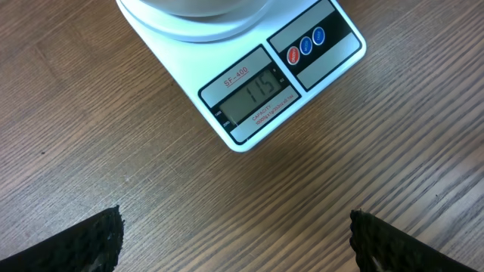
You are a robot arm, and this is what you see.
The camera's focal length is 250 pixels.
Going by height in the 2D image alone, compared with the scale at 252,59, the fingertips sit lower.
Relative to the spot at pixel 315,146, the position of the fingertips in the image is lower.
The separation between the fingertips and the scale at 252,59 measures 143 millimeters.
